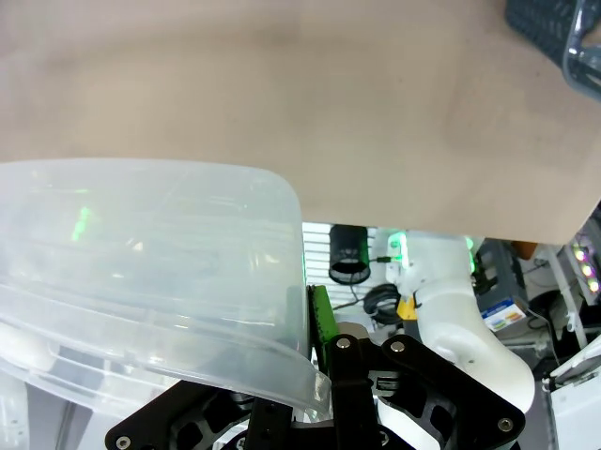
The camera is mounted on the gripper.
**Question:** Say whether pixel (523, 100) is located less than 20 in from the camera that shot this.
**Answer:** Yes

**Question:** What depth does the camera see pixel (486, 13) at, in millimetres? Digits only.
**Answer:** 245

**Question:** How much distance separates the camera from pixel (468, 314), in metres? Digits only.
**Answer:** 0.488

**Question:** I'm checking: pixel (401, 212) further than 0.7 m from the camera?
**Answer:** No

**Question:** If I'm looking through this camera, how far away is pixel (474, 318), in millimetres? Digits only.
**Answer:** 484

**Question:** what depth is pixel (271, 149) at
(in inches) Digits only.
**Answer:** 15.4

